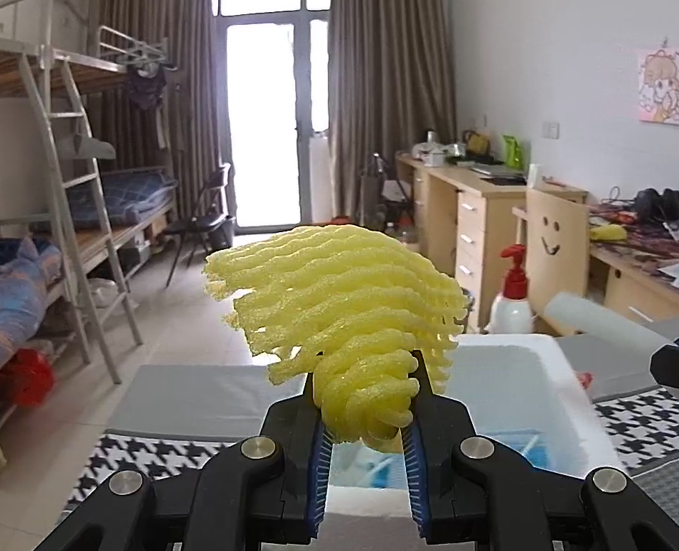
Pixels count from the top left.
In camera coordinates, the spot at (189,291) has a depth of 2.79 m.
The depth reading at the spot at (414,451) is 0.08 m.
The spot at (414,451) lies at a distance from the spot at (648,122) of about 1.87 m.
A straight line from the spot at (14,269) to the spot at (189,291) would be 1.56 m long.
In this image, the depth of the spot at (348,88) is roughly 3.55 m.
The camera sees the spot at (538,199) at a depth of 1.29 m.
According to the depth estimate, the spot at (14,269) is 1.25 m from the camera.
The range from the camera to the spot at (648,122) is 1.36 m.
